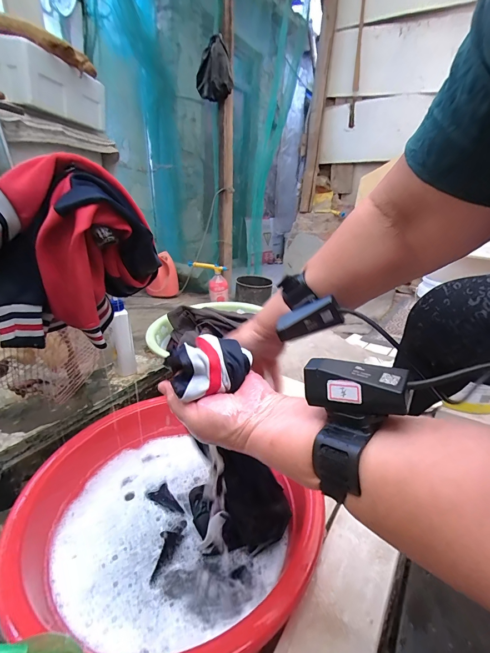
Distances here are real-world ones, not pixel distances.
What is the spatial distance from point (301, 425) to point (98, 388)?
2.197 ft

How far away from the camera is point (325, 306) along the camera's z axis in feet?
1.075

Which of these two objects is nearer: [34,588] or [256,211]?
[34,588]

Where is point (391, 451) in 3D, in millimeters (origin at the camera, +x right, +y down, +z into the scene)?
(93, 80, 197)

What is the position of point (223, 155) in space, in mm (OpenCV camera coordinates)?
(-118, -946, 1717)

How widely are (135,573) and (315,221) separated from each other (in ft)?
7.863

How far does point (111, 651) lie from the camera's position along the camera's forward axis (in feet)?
1.168

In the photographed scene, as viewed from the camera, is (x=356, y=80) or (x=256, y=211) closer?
(x=356, y=80)

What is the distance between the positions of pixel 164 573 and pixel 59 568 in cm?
14.6

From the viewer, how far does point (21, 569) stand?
1.337 ft

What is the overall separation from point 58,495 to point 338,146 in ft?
8.438

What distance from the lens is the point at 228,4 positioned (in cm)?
150.9

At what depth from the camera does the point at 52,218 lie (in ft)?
1.110

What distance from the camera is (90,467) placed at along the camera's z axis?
1.863 ft

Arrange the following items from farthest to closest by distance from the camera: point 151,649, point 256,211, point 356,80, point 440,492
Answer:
point 256,211 → point 356,80 → point 151,649 → point 440,492

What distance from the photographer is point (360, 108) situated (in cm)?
209.3

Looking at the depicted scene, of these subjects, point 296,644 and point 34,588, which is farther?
point 34,588

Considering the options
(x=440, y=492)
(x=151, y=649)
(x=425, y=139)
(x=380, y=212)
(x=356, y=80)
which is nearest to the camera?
(x=440, y=492)

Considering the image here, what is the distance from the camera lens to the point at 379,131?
2.095 m

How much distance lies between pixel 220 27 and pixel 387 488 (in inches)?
77.73

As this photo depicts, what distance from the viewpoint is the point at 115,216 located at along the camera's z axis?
367 mm

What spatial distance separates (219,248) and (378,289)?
60.03 inches

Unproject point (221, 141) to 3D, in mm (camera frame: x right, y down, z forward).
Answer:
(-128, -1002, 1678)
